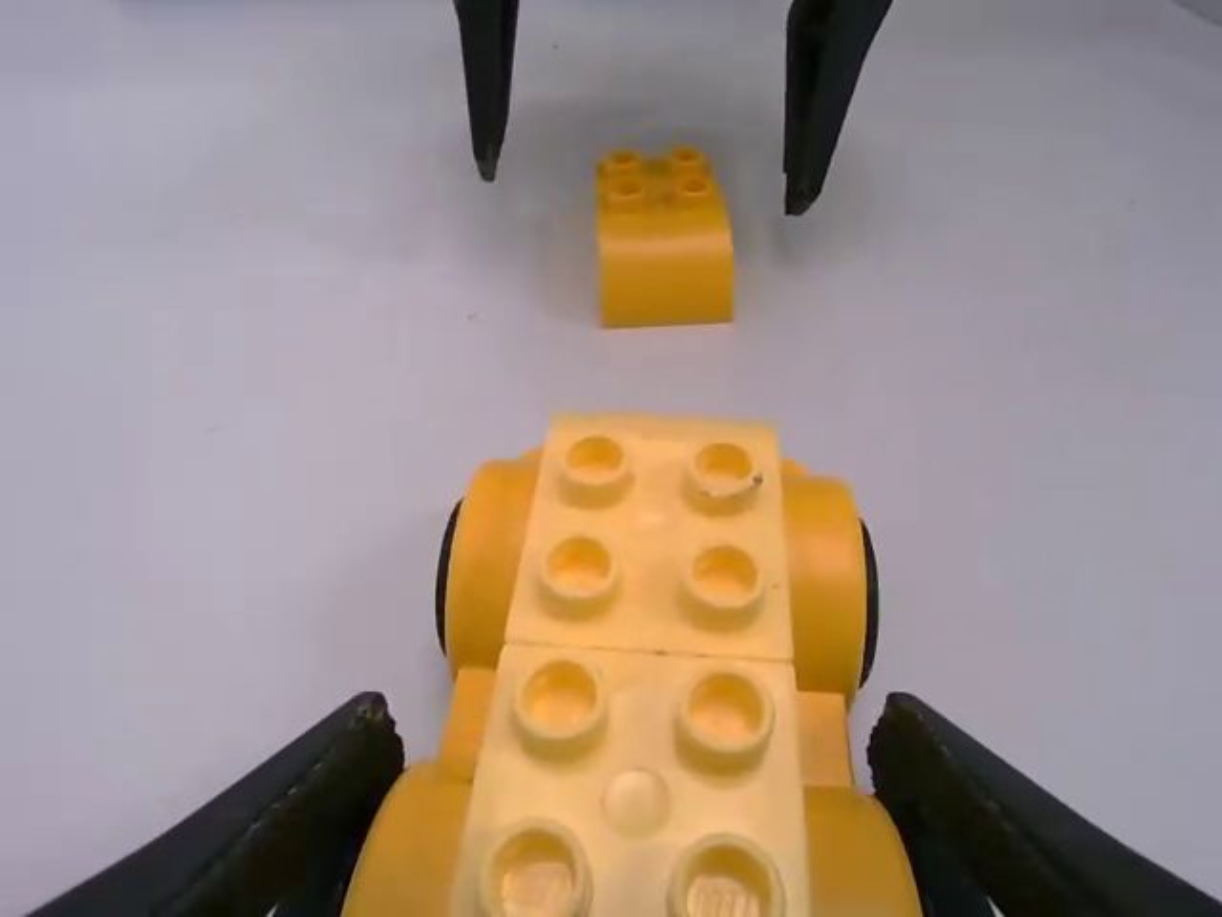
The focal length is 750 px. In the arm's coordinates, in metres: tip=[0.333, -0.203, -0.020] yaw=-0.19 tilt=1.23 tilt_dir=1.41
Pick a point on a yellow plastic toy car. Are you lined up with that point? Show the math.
Yellow plastic toy car: at (653, 526)
Going straight down, the gripper lands at: (631, 736)
Gap right in the image ≈ 0.005 m
Gap up in the image ≈ 0.016 m
Image right, in the arm's axes = (cos(yaw), sin(yaw)) = (cos(-0.19), sin(-0.19)) = (0.982, -0.189)
Image up, in the arm's axes = (-sin(yaw), cos(yaw)) = (0.189, 0.982)
Move = gap right × image right + gap up × image up = 0.005 × (0.982, -0.189) + 0.016 × (0.189, 0.982) = (0.008, 0.015) m
Goal = tip + move = (0.333, -0.203) + (0.008, 0.015) = (0.341, -0.188) m
Length of the move = √(0.008² + 0.015²) = 0.017 m
Lined up (within 0.02 m)? 0.017 < 0.02, so yes
